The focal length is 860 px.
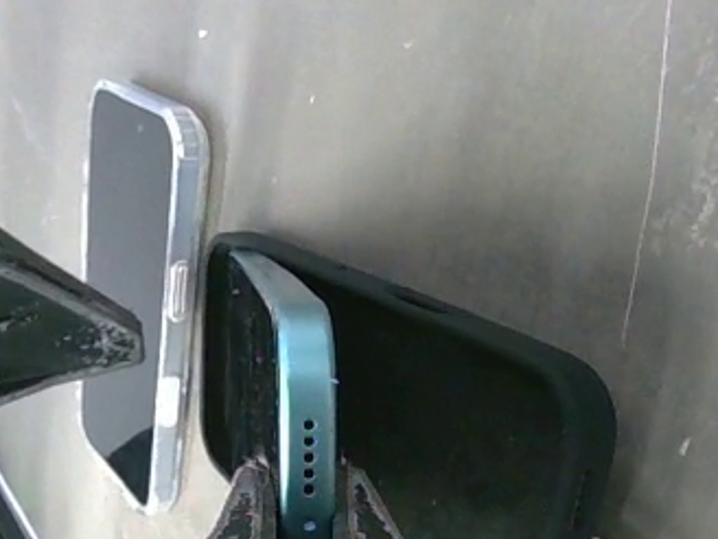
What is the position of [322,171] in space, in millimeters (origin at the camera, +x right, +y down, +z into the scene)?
(-10, -25, 233)

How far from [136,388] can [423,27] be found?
174mm

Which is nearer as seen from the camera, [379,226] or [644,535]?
[644,535]

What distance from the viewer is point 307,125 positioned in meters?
0.24

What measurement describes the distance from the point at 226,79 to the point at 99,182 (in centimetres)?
7.9

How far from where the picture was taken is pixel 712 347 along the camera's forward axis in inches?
5.85

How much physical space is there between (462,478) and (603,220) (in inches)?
2.28

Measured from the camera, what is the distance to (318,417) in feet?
0.38

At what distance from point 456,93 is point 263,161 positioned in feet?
0.26

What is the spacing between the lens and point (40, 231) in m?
0.41

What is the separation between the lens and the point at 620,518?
164mm

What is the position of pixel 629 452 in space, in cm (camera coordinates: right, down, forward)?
(5.2, 3.5, 16.2)

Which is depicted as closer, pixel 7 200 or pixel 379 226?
pixel 379 226

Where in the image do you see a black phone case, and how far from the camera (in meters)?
(482, 450), 0.168 meters

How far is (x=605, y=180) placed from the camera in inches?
6.49

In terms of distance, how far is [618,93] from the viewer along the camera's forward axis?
0.16m

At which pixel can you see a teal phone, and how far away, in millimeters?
[296,351], 117 millimeters

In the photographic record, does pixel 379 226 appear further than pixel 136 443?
No

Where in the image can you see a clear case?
(134, 307)

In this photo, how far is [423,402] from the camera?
0.598 feet
